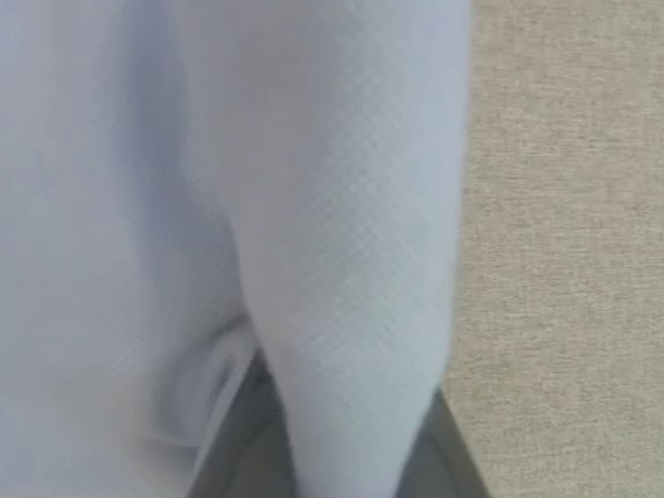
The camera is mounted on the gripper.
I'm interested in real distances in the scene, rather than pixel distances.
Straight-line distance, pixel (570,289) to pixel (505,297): 1.0 inches.
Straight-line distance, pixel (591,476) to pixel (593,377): 1.5 inches.
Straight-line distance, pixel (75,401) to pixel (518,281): 5.8 inches.
